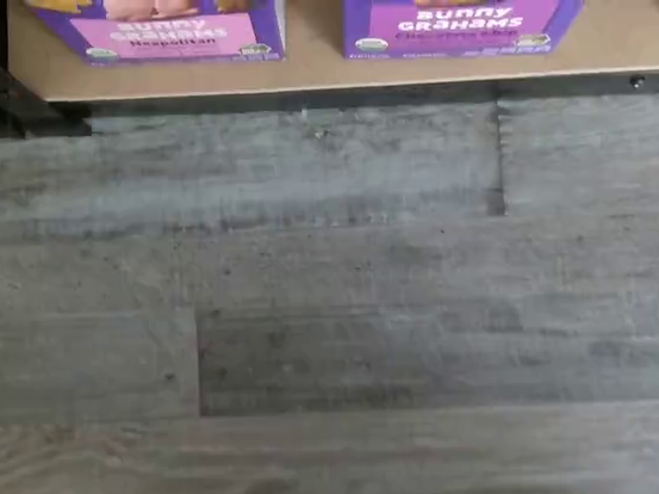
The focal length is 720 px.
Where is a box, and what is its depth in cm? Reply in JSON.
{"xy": [385, 29], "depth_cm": 44.1}
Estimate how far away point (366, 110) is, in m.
0.563
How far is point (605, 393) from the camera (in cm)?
53.2
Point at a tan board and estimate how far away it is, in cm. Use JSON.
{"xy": [615, 35], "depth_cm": 48.1}
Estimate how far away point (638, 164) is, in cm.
54.1
